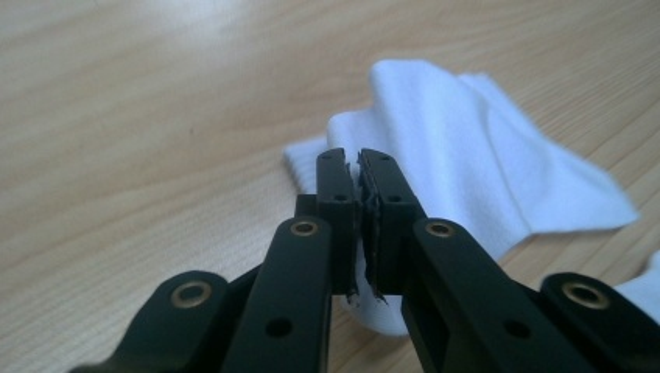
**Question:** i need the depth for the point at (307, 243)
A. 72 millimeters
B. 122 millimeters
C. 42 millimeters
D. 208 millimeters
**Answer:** A

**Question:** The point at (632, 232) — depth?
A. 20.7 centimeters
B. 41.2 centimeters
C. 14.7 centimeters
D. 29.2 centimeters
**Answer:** C

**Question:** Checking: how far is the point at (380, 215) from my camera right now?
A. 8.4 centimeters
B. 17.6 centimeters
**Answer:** A

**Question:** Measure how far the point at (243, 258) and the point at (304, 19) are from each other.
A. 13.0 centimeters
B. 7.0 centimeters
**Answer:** A

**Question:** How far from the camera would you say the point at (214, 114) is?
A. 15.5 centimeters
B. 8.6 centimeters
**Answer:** A

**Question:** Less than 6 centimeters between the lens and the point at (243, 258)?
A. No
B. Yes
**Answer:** A

